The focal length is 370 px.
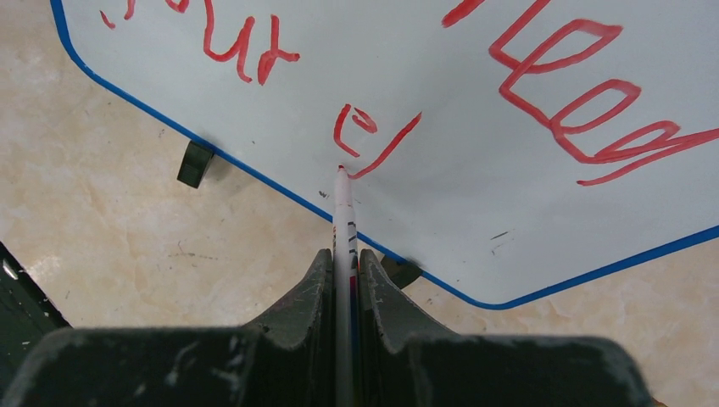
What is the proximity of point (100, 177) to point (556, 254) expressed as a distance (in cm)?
27.9

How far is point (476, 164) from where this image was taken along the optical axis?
16.5cm

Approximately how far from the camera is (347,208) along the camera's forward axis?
0.525 feet

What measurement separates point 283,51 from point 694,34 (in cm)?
13.9

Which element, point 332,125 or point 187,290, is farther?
point 187,290

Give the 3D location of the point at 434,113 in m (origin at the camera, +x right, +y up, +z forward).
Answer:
(0.031, 0.039, 0.152)

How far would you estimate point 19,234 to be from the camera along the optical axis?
0.24 meters

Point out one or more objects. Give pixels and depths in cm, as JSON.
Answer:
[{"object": "marker", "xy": [343, 213], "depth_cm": 15.6}]

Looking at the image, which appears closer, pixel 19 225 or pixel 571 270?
pixel 571 270

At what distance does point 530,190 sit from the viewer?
165 mm

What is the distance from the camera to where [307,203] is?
0.23 meters

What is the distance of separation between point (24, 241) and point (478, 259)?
290 mm

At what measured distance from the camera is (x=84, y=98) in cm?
22.8

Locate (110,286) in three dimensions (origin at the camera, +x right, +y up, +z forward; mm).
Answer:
(-170, -55, 248)

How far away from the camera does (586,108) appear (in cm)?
13.0

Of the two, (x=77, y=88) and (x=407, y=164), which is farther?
(x=77, y=88)

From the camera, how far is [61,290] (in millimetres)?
245

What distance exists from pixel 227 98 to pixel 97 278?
164mm
